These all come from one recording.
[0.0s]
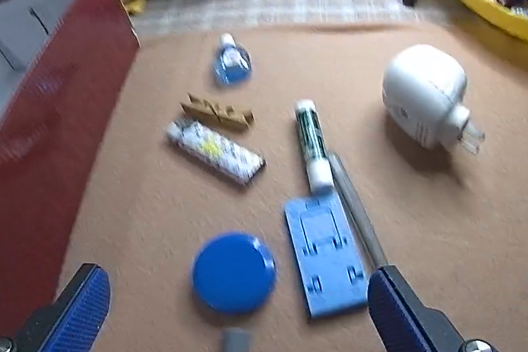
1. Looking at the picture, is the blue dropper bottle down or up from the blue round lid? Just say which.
up
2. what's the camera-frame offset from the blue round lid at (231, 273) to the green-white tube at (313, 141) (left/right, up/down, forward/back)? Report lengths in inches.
right 2.2; up 3.1; forward 1.5
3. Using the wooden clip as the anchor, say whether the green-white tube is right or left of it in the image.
right
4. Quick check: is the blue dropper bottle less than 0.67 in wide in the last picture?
No.
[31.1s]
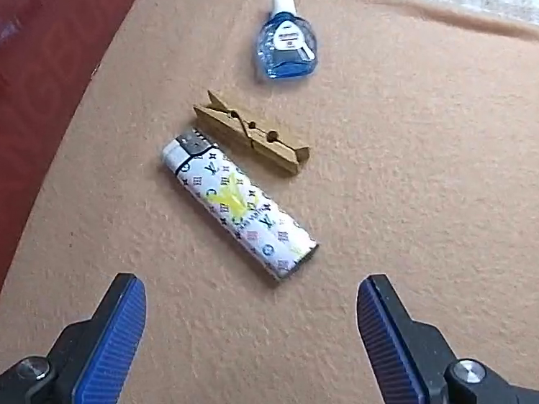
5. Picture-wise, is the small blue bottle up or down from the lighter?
up
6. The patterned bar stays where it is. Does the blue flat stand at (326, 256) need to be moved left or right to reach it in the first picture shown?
left
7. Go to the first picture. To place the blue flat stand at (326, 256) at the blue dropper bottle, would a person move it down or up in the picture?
up
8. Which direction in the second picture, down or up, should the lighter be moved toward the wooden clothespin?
up
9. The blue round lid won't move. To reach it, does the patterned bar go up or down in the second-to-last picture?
down
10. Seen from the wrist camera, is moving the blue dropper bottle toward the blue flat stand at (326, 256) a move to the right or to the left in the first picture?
right
